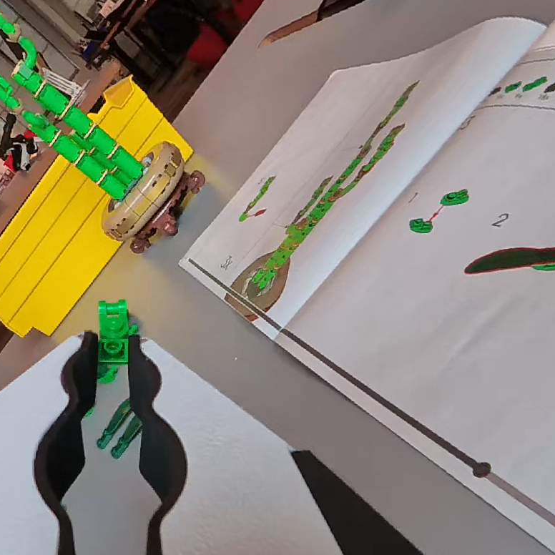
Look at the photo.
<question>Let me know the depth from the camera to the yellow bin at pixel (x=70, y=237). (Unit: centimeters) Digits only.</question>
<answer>62.3</answer>
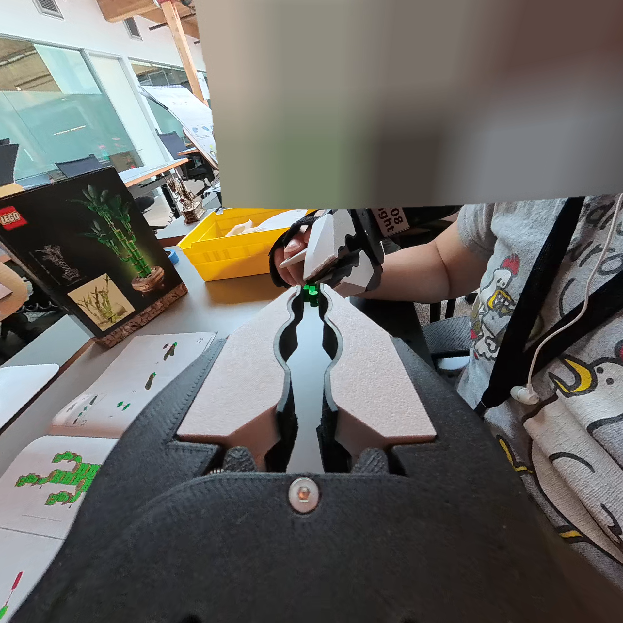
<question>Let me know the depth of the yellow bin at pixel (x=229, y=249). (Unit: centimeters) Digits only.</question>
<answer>56.2</answer>
